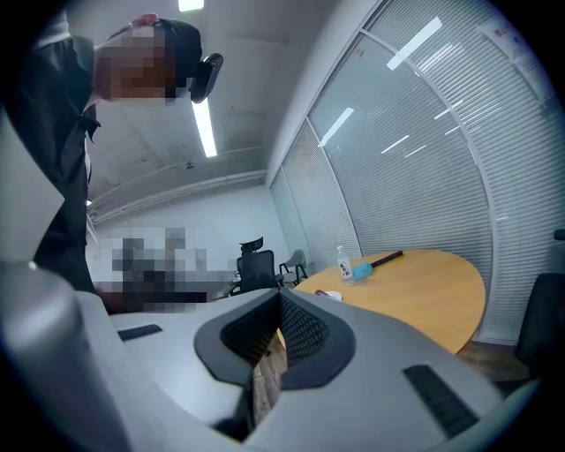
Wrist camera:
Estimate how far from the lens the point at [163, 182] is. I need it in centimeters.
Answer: 284 cm
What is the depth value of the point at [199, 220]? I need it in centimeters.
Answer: 307 cm
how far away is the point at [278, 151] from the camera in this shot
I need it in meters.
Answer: 2.32 m
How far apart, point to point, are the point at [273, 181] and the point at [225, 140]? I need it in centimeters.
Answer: 154 cm
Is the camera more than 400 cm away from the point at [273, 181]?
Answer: no
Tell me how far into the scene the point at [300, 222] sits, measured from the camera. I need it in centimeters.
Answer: 236 cm
